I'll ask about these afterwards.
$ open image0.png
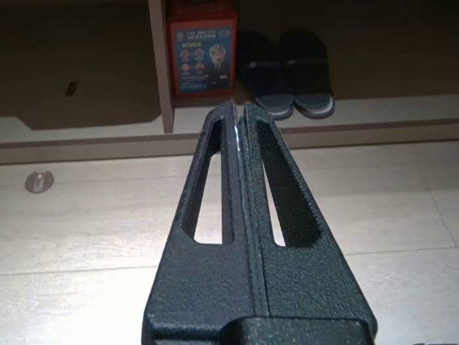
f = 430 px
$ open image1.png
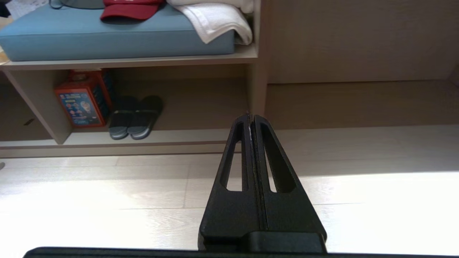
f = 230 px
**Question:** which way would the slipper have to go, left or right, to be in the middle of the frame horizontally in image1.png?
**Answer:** right

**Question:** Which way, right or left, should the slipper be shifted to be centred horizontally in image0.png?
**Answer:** left

